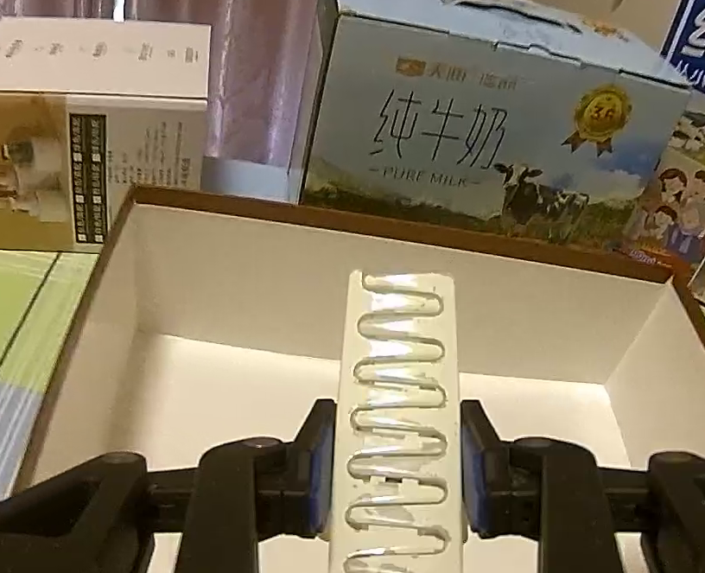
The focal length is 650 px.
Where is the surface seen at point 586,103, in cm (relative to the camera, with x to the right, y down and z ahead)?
(16.5, -13.0, 42.3)

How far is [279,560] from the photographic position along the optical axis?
1.039 ft

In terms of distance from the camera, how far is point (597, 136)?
444 millimetres

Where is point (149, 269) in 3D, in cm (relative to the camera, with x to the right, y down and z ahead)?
(-12.3, -1.0, 37.6)

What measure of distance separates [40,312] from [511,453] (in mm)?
386

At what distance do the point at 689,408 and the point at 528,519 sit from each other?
1.026 ft

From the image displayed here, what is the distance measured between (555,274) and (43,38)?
398 mm

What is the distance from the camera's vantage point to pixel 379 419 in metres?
0.13

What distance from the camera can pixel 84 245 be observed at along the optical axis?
45.0 cm

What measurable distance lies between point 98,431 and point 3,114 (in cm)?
21.3

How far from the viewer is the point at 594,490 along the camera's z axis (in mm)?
83

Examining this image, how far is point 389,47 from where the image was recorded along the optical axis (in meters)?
0.38

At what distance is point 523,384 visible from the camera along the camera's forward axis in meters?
0.45

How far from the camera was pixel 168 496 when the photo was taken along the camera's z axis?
95 millimetres

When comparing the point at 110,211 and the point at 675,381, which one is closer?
the point at 675,381

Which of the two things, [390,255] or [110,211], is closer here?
[390,255]

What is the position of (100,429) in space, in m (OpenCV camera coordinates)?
(-0.135, 0.077, 0.320)

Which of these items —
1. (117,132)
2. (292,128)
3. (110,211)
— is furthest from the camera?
(292,128)

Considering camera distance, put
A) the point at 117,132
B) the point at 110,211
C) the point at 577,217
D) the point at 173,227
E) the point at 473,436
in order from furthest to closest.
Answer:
1. the point at 577,217
2. the point at 110,211
3. the point at 117,132
4. the point at 173,227
5. the point at 473,436

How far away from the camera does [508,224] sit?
0.49 metres

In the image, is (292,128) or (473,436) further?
(292,128)

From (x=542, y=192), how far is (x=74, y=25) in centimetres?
38.6

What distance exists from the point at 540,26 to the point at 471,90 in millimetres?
86
